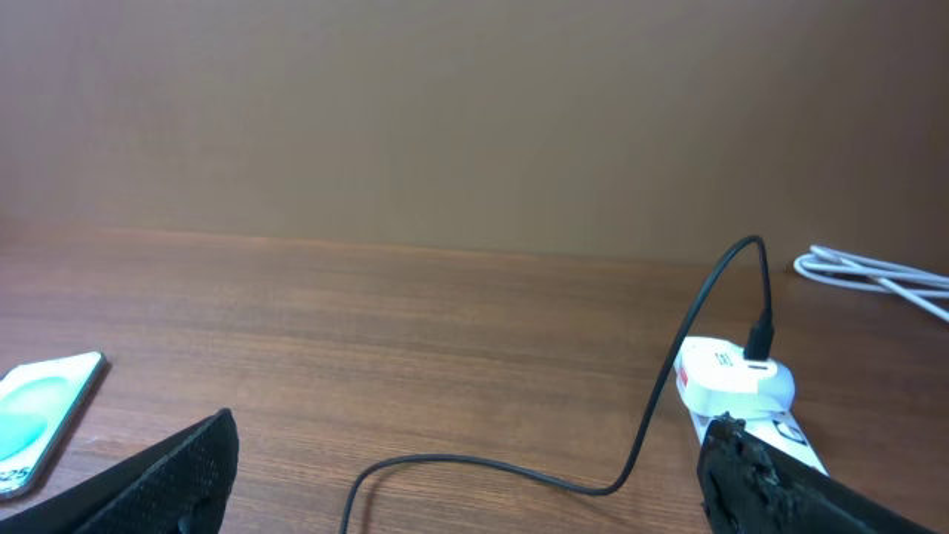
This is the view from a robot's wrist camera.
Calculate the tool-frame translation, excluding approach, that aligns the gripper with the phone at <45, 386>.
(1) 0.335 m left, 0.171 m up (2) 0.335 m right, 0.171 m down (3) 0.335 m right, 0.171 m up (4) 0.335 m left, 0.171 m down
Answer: (4)
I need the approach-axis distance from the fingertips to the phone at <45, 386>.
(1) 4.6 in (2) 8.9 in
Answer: (2)
